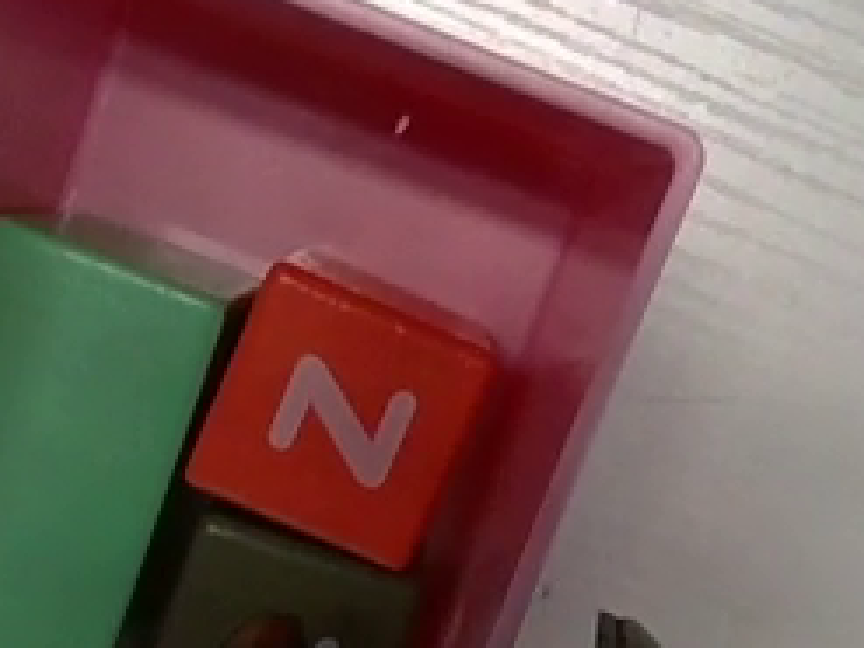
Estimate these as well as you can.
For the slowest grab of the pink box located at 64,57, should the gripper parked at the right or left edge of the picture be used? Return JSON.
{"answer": "right"}
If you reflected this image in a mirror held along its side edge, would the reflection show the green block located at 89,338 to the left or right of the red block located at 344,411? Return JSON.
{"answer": "right"}
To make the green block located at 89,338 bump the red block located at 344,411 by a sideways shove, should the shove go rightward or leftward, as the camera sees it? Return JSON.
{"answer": "rightward"}
